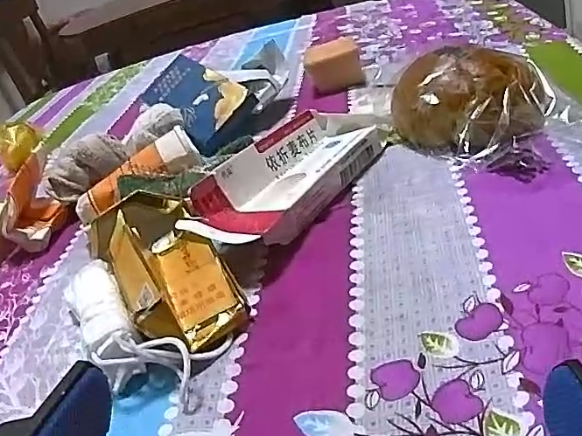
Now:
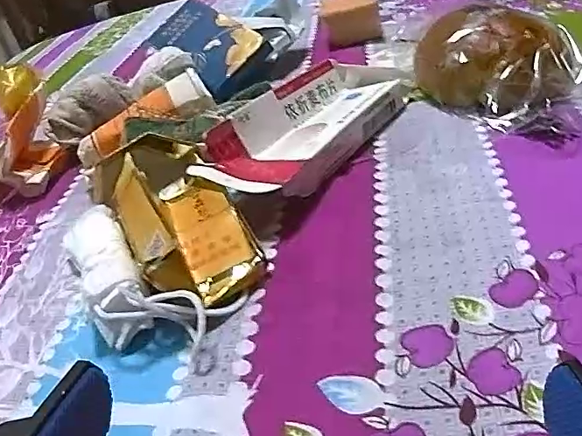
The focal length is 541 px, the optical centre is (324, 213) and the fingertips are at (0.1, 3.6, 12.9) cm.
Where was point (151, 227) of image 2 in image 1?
[141, 280]
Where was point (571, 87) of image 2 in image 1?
[542, 121]
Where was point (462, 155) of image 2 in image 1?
[435, 195]
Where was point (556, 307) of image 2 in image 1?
[519, 337]
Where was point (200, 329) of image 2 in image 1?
[187, 372]
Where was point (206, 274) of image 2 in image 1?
[194, 322]
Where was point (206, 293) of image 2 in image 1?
[193, 339]
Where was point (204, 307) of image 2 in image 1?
[190, 351]
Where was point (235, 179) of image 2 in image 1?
[219, 231]
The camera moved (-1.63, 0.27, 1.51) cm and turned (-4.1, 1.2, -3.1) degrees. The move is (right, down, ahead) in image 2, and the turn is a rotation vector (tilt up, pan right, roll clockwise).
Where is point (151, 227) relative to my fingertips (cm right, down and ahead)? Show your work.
Match in image 1: (141, 280)
Lens distortion: too large to triangulate
Depth by eye ≈ 20.7 cm
Right of the camera ≈ -6.9 cm
Down from the camera ≈ 0.6 cm
From the fingertips = (right, down, depth) - fingertips = (-6.9, 0.6, 20.7) - (0.1, 3.6, 12.9) = (-7.0, -3.0, 7.8) cm
Between the fingers? no
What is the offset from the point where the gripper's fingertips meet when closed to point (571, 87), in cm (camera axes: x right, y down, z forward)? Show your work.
Match in image 1: (542, 121)
Lens distortion: too large to triangulate
Depth by eye ≈ 29.1 cm
Right of the camera ≈ 14.7 cm
Down from the camera ≈ -7.5 cm
From the fingertips = (right, down, depth) - fingertips = (14.7, -7.5, 29.1) - (0.1, 3.6, 12.9) = (14.6, -11.1, 16.2) cm
Between the fingers? no
